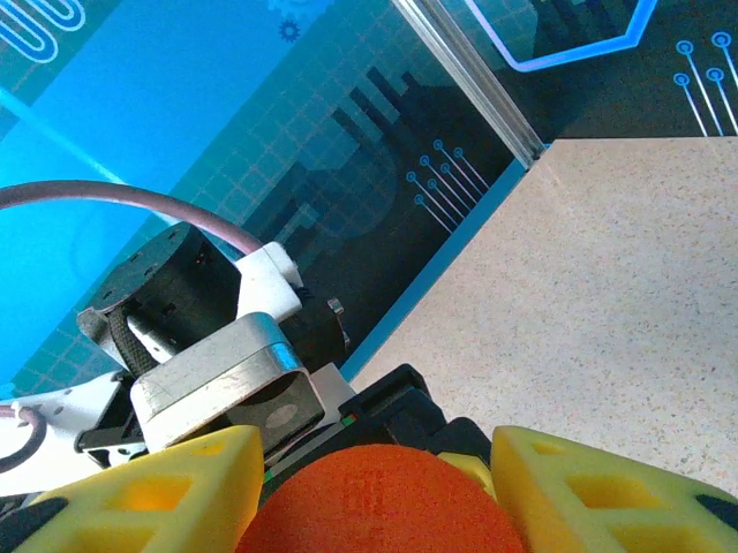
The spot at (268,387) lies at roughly 11.3 cm from the camera.
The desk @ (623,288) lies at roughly 49.5 cm from the camera.
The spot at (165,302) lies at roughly 18.7 cm from the camera.
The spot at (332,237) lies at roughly 76.7 cm from the camera.
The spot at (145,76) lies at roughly 61.5 cm from the camera.
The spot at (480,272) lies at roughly 69.9 cm from the camera.
